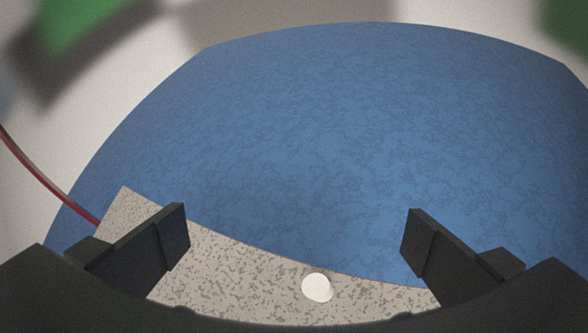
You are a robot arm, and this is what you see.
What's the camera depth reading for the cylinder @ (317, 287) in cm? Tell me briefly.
It's 19.1 cm away.
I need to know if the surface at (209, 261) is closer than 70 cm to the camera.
yes
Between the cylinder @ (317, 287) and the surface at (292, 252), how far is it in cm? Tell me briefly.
My estimate is 91.7 cm.
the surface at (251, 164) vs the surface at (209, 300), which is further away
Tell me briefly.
The surface at (251, 164) is deeper.
